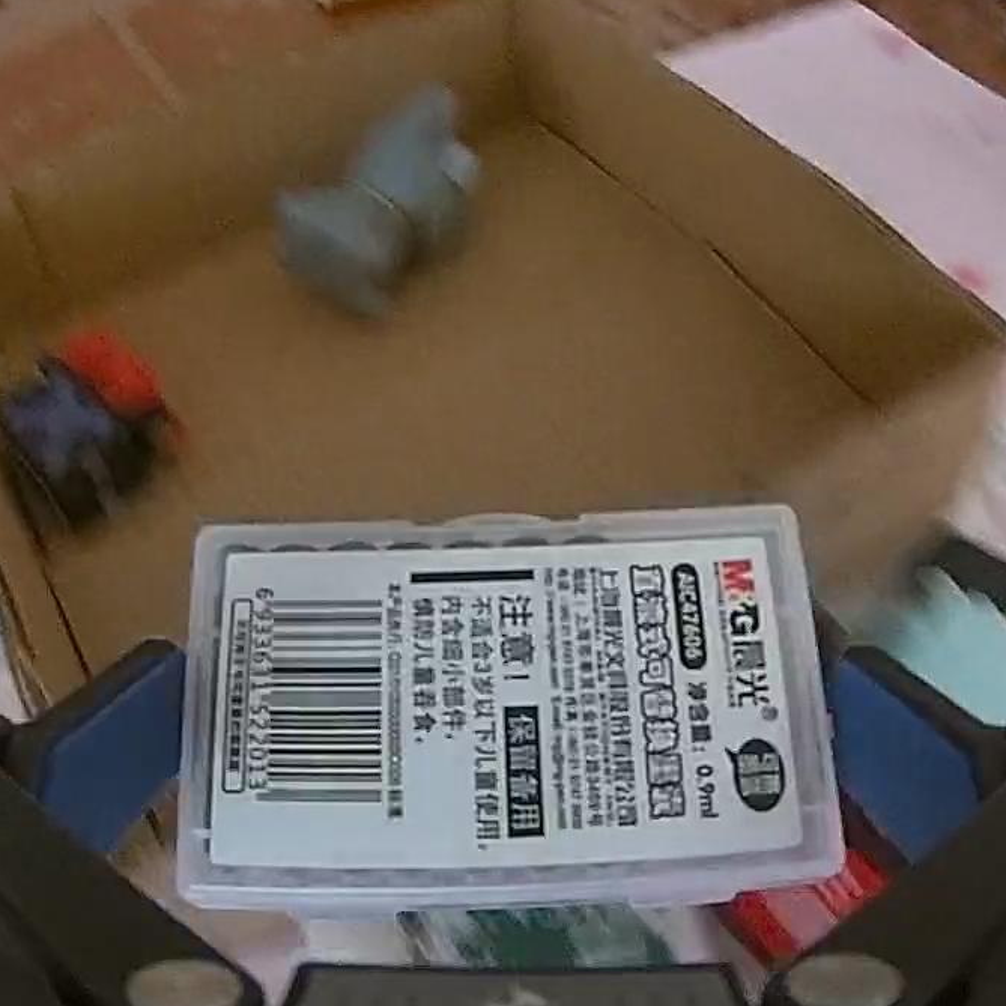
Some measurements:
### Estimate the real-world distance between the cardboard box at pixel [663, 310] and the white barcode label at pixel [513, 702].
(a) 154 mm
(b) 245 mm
(b)

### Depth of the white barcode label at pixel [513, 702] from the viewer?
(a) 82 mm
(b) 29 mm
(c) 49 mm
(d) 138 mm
(d)

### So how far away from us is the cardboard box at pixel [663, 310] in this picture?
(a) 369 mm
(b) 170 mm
(a)

